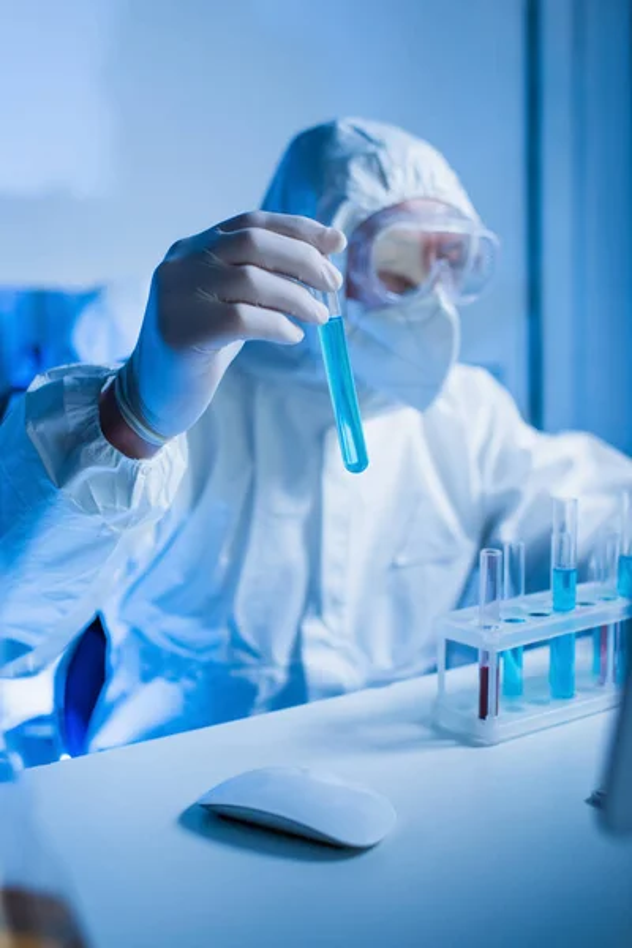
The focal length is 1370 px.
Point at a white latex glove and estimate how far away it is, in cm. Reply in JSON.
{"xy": [221, 313], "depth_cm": 91.8}
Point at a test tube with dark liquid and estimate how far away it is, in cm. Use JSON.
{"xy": [489, 623], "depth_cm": 93.8}
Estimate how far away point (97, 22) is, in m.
1.41
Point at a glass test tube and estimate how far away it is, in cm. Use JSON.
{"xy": [563, 594], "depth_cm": 98.4}
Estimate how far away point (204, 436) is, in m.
1.21
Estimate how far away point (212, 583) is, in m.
1.20
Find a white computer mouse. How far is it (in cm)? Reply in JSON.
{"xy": [304, 806], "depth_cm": 79.0}
